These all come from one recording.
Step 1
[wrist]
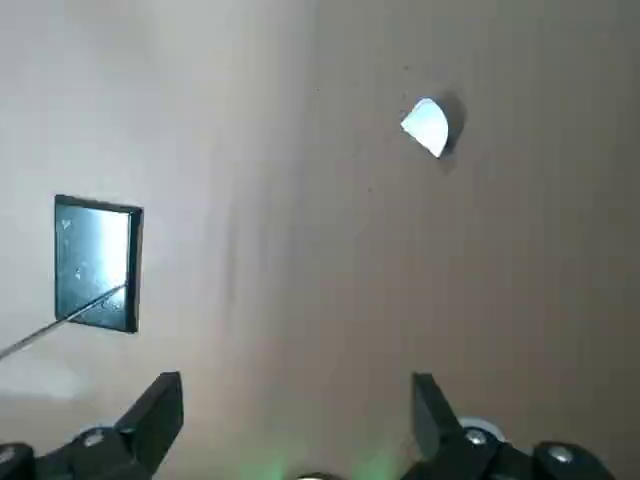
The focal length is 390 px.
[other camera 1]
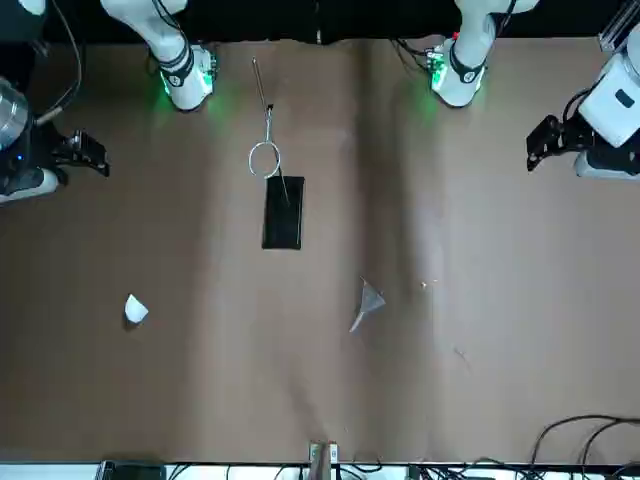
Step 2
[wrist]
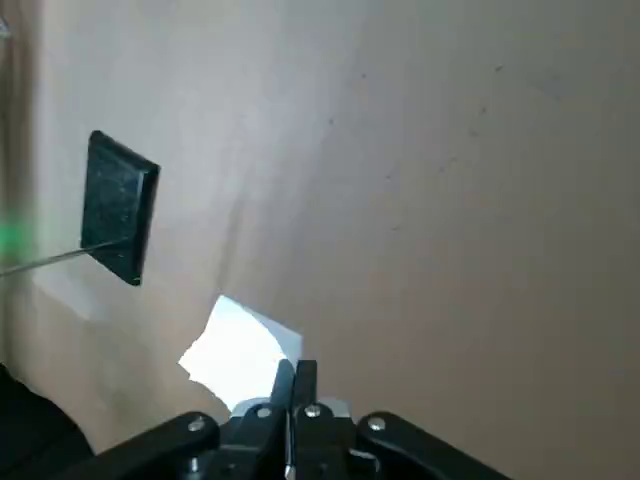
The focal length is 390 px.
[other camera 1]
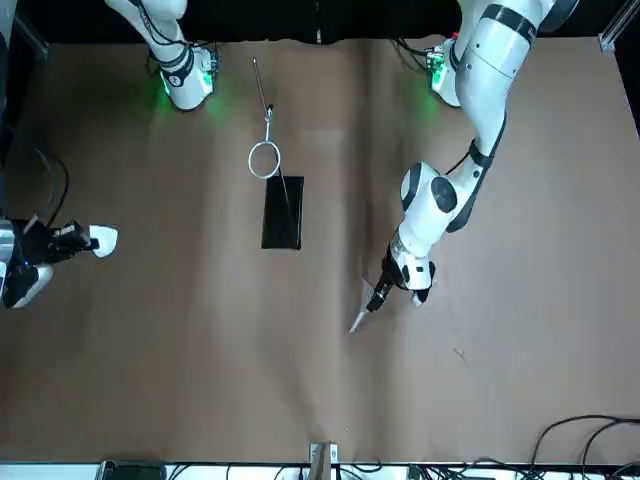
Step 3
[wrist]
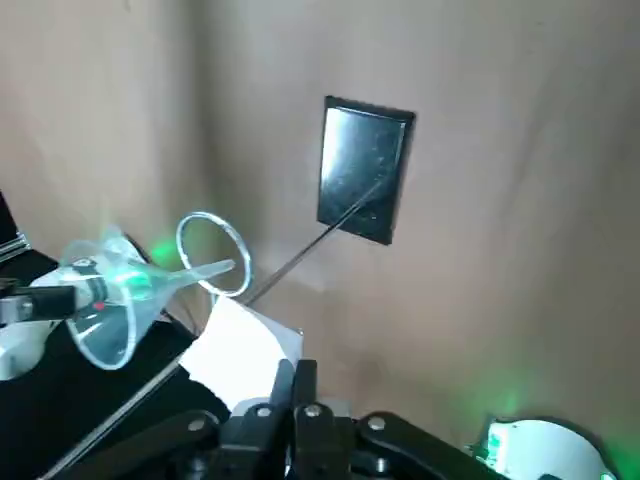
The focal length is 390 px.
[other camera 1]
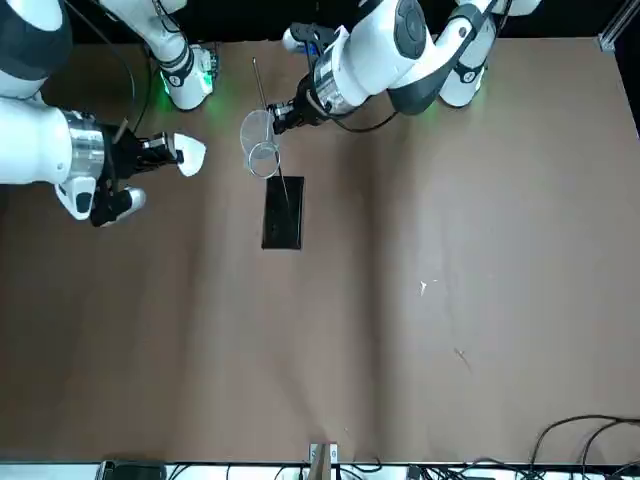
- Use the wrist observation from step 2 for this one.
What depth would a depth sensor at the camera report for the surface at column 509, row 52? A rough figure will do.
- It's roughly 13 inches from the lens.
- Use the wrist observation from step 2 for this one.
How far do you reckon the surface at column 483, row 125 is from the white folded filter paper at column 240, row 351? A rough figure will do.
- Roughly 12 inches in a straight line.
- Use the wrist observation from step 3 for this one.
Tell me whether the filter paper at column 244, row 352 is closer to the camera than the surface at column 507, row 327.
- Yes.
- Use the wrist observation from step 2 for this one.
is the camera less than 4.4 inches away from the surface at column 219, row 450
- Yes.
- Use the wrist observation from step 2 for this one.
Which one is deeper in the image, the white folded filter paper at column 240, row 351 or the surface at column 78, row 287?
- That's the surface at column 78, row 287.
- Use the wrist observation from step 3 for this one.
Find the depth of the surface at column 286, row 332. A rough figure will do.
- Roughly 7 inches from the viewpoint.
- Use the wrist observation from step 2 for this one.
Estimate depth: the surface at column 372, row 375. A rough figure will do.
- The depth is 18 inches.
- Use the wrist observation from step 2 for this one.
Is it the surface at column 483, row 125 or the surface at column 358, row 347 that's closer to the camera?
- The surface at column 483, row 125 is nearer the lens.
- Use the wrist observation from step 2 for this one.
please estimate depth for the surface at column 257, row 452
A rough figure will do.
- Approximately 3 inches.
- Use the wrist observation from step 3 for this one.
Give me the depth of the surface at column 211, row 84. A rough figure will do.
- The depth is 26 inches.
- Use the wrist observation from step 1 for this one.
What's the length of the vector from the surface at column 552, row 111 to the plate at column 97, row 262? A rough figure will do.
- Roughly 27 inches in a straight line.
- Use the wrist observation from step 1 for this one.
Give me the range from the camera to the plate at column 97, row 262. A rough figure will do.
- I'd say 23 inches.
